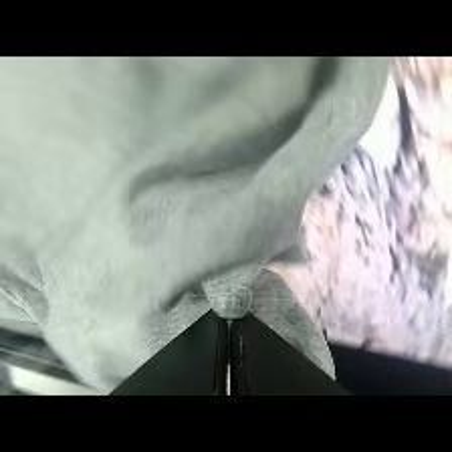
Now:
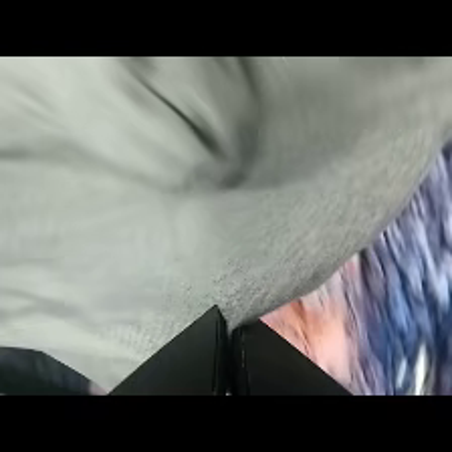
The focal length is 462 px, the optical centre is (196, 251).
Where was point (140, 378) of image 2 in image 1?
on the gripper
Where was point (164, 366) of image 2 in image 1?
on the gripper
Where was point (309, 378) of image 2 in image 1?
on the gripper
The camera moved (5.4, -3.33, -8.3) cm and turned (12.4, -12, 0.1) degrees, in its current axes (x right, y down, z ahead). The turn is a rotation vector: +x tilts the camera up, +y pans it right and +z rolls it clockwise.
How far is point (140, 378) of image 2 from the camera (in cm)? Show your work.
Match in image 1: it moves with the camera, so can't triangulate
Depth by eye ≈ 10.6 cm
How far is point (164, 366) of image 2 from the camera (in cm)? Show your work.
Match in image 1: it moves with the camera, so can't triangulate
Depth by eye ≈ 11.2 cm
